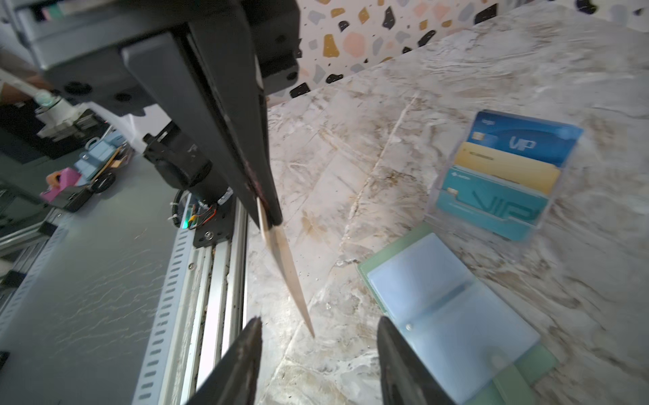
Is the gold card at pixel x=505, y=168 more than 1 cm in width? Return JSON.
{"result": true}
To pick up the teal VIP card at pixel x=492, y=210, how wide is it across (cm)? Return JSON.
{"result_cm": 5}
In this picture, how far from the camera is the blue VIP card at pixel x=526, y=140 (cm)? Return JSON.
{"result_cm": 25}
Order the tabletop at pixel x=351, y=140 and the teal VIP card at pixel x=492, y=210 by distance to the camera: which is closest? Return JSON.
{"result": "teal VIP card"}
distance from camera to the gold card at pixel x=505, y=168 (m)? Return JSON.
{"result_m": 0.25}
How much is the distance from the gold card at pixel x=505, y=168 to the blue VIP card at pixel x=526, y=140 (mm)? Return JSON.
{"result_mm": 39}
